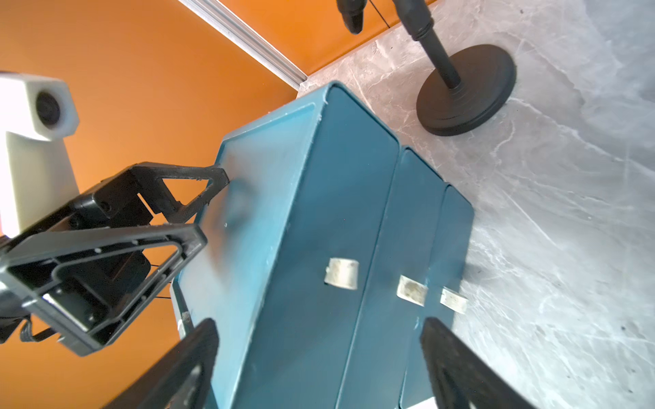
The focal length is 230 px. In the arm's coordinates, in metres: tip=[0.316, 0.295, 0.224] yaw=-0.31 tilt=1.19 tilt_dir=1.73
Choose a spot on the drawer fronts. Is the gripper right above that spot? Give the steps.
Drawer fronts: at (336, 212)
Where the gripper would land: (489, 336)
Error right in the picture: about -0.002 m
Error up in the picture: about 0.057 m
Picture right, in the arm's axes = (cos(yaw), sin(yaw)) = (cos(-0.31), sin(-0.31)) = (0.952, -0.305)
Picture up, in the arm's axes = (-sin(yaw), cos(yaw)) = (0.305, 0.952)
Move = error right * picture right + error up * picture up = -0.002 * (0.952, -0.305) + 0.057 * (0.305, 0.952) = (0.015, 0.055) m
Target = tip + move = (0.316, 0.295) + (0.015, 0.055) = (0.331, 0.350) m
Length of the move = sqrt(0.015^2 + 0.055^2) = 0.057 m
Lined up (within 0.02 m)? 0.057 >= 0.02, so no
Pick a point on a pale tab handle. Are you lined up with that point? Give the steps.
Pale tab handle: at (340, 272)
Where the gripper would land: (489, 336)
Error right in the picture: about -0.008 m
Error up in the picture: about 0.027 m
Picture right, in the arm's axes = (cos(yaw), sin(yaw)) = (cos(-0.31), sin(-0.31)) = (0.952, -0.305)
Picture up, in the arm's axes = (-sin(yaw), cos(yaw)) = (0.305, 0.952)
Move = error right * picture right + error up * picture up = -0.008 * (0.952, -0.305) + 0.027 * (0.305, 0.952) = (0.001, 0.028) m
Target = tip + move = (0.316, 0.295) + (0.001, 0.028) = (0.317, 0.323) m
Length of the move = sqrt(0.001^2 + 0.028^2) = 0.028 m
Lined up (within 0.02 m)? 0.028 >= 0.02, so no
